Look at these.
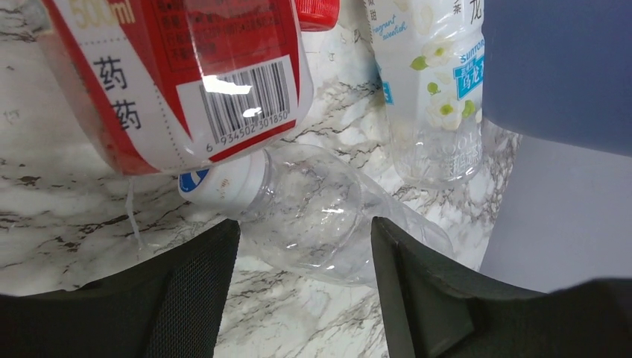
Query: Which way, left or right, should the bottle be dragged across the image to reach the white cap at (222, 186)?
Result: left
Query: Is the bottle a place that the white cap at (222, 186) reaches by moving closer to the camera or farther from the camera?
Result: farther
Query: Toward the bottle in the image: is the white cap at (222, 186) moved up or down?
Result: up
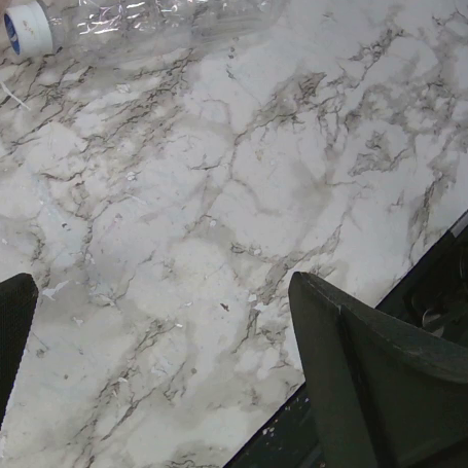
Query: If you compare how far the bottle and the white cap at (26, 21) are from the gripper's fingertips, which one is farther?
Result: bottle
